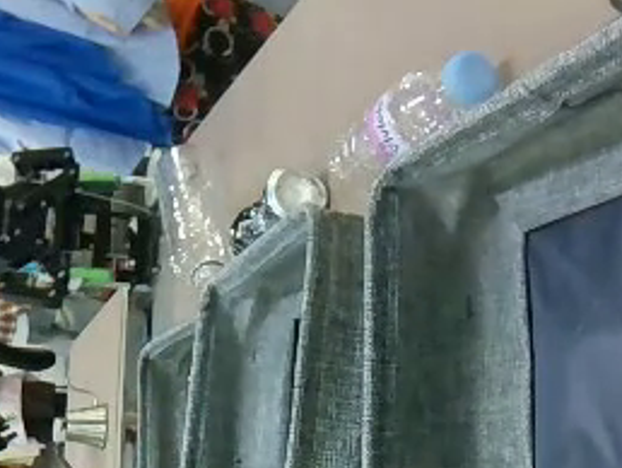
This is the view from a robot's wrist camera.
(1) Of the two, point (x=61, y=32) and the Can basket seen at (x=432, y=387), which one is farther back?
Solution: Point (x=61, y=32).
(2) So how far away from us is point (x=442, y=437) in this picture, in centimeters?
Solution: 46.6 centimeters.
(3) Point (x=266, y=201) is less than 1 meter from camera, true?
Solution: Yes.
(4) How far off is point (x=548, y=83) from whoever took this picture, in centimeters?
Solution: 35.2 centimeters.
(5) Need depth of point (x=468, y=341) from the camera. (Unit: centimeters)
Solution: 48.4 centimeters.
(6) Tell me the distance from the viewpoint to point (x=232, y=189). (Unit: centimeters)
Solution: 105.2 centimeters.
